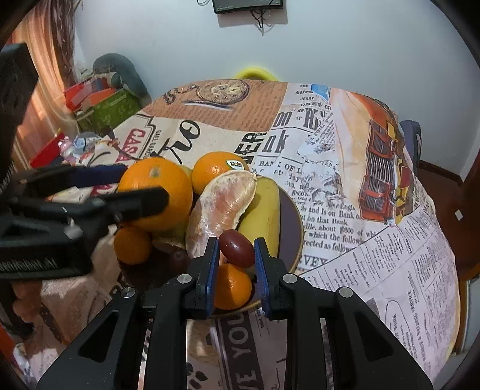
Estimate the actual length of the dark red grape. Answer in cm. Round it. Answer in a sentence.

The longest measurement of the dark red grape is around 3 cm.

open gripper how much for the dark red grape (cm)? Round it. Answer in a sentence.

Width-wise, the dark red grape comes in at 2 cm.

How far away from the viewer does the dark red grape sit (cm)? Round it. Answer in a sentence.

The dark red grape sits 11 cm from the camera.

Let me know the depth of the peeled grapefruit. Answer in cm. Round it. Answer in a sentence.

The z-distance from the camera to the peeled grapefruit is 16 cm.

